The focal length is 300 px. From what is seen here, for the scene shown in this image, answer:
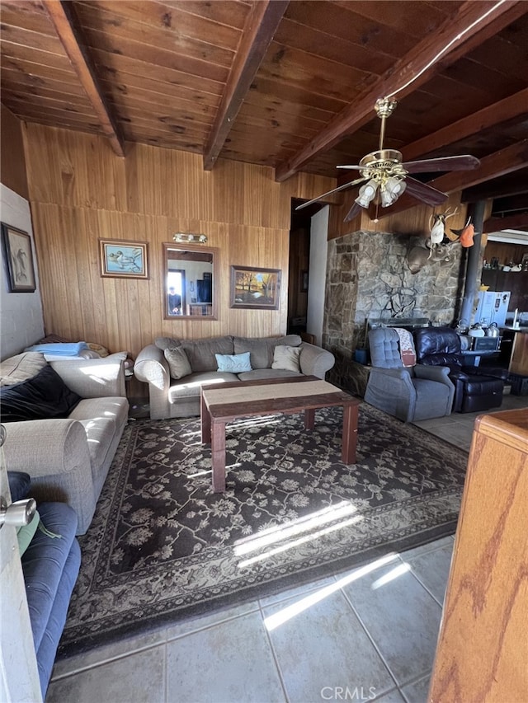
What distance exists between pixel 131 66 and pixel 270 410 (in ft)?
8.95

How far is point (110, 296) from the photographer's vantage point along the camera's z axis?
360 cm

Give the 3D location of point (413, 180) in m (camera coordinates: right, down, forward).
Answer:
(1.08, -1.24, 2.14)

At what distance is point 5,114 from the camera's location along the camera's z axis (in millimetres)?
2750

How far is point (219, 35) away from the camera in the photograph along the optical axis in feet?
6.13

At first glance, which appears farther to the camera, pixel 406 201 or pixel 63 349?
pixel 406 201

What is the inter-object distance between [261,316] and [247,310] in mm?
233

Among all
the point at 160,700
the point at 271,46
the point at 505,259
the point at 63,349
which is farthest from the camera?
the point at 505,259

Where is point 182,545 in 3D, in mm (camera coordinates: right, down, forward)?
(-445, 1067, 1617)

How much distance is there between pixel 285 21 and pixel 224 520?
3.01 meters

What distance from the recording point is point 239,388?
8.57 ft

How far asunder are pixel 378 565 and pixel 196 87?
11.6 ft

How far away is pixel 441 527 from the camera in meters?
1.76

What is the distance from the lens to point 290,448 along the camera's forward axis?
2.62m

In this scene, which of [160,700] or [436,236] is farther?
[436,236]

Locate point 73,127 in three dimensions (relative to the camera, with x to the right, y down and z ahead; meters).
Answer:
(-2.03, -2.39, 3.14)

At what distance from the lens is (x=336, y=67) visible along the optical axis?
2100 mm

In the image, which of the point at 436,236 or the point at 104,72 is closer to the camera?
the point at 104,72

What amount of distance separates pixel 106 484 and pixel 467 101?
413 cm

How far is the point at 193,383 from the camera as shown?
3.18m

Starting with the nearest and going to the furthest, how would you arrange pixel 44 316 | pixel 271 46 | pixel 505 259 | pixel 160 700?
pixel 160 700 → pixel 271 46 → pixel 44 316 → pixel 505 259

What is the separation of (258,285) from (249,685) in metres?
3.84

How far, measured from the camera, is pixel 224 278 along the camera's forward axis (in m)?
4.06
